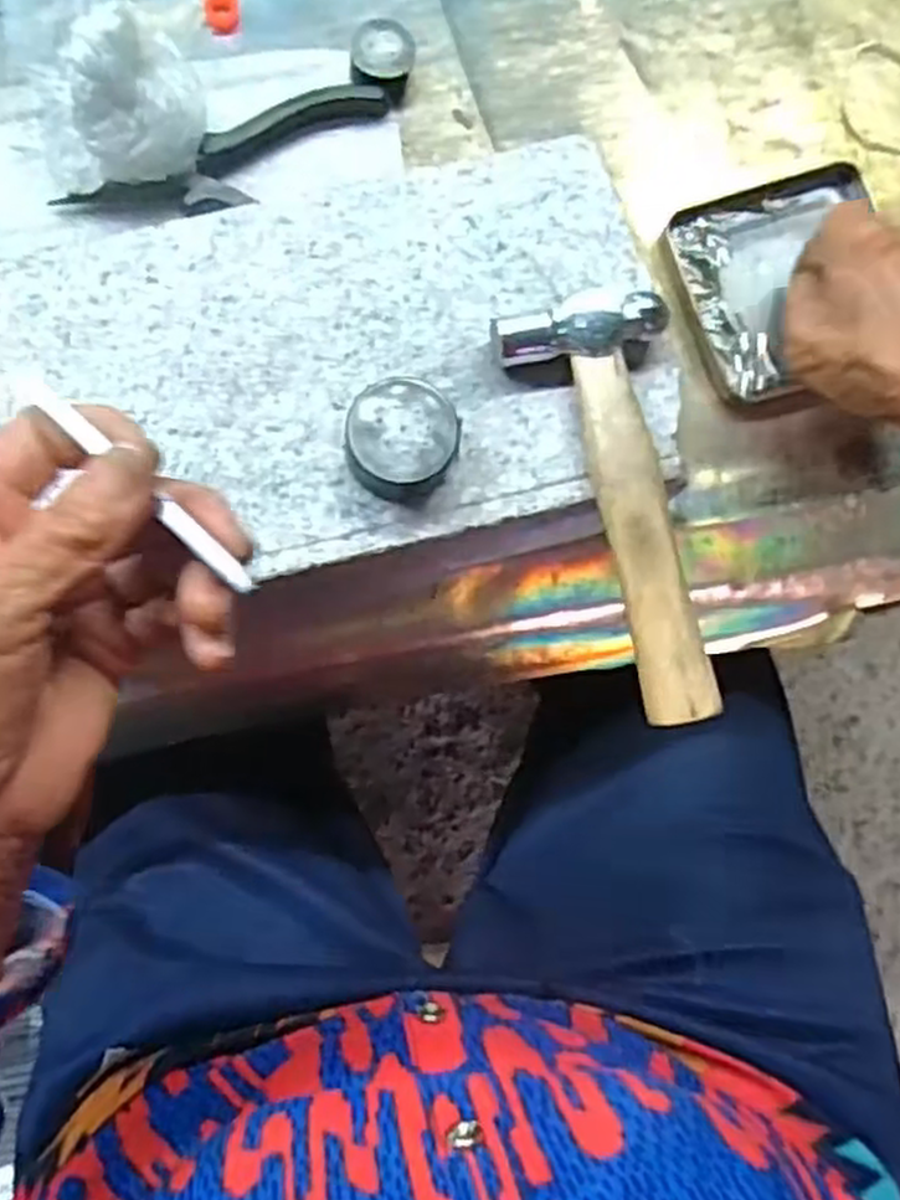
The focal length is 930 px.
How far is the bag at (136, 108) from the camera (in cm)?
40.3
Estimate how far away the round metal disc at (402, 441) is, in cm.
32.3
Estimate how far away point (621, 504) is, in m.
0.312
